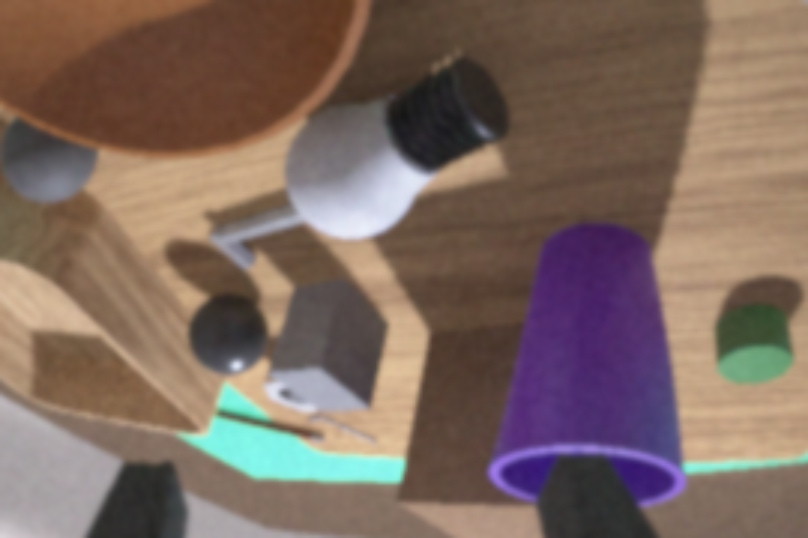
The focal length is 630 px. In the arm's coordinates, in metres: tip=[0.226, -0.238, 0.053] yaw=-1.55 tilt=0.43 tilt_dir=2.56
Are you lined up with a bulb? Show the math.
Bulb: at (390, 147)
Where the gripper would land: (442, 114)
Gap right in the image ≈ -0.012 m
Gap up in the image ≈ -0.012 m
Image right, in the arm's axes = (cos(yaw), sin(yaw)) = (cos(-1.55), sin(-1.55)) = (0.021, -1.000)
Image up, in the arm's axes = (-sin(yaw), cos(yaw)) = (1.000, 0.021)
Move = gap right * image right + gap up * image up = -0.012 * (0.021, -1.000) + (-0.012) * (1.000, 0.021) = (-0.012, 0.012) m
Target = tip + move = (0.226, -0.238) + (-0.012, 0.012) = (0.214, -0.226) m
Length of the move = sqrt((-0.012)^2 + 0.012^2) = 0.017 m
Lined up (within 0.02 m)? 0.017 < 0.02, so yes
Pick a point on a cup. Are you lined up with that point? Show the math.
Cup: at (594, 369)
Where the gripper would land: (442, 114)
Gap right in the image ≈ 0.062 m
Gap up in the image ≈ -0.052 m
Image right, in the arm's axes = (cos(yaw), sin(yaw)) = (cos(-1.55), sin(-1.55)) = (0.021, -1.000)
Image up, in the arm's axes = (-sin(yaw), cos(yaw)) = (1.000, 0.021)
Move = gap right * image right + gap up * image up = 0.062 * (0.021, -1.000) + (-0.052) * (1.000, 0.021) = (-0.051, -0.063) m
Target = tip + move = (0.226, -0.238) + (-0.051, -0.063) = (0.175, -0.301) m
Length of the move = sqrt((-0.051)^2 + (-0.063)^2) = 0.081 m
Lined up (within 0.02 m)? 0.081 >= 0.02, so no
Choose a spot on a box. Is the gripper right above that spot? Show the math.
Box: at (468, 440)
Where the gripper would land: (442, 114)
Gap right in the image ≈ 0.043 m
Gap up in the image ≈ -0.150 m
Image right, in the arm's axes = (cos(yaw), sin(yaw)) = (cos(-1.55), sin(-1.55)) = (0.021, -1.000)
Image up, in the arm's axes = (-sin(yaw), cos(yaw)) = (1.000, 0.021)
Move = gap right * image right + gap up * image up = 0.043 * (0.021, -1.000) + (-0.150) * (1.000, 0.021) = (-0.149, -0.046) m
Target = tip + move = (0.226, -0.238) + (-0.149, -0.046) = (0.077, -0.284) m
Length of the move = sqrt((-0.149)^2 + (-0.046)^2) = 0.156 m
Lined up (within 0.02 m)? 0.156 >= 0.02, so no
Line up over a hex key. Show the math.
Hex key: at (252, 225)
Where the gripper would land: (442, 114)
Gap right in the image ≈ -0.066 m
Gap up in the image ≈ -0.097 m
Image right, in the arm's axes = (cos(yaw), sin(yaw)) = (cos(-1.55), sin(-1.55)) = (0.021, -1.000)
Image up, in the arm's axes = (-sin(yaw), cos(yaw)) = (1.000, 0.021)
Move = gap right * image right + gap up * image up = -0.066 * (0.021, -1.000) + (-0.097) * (1.000, 0.021) = (-0.098, 0.064) m
Target = tip + move = (0.226, -0.238) + (-0.098, 0.064) = (0.128, -0.174) m
Length of the move = sqrt((-0.098)^2 + 0.064^2) = 0.117 m
Lined up to begin with (within 0.02 m)? 0.117 >= 0.02, so no
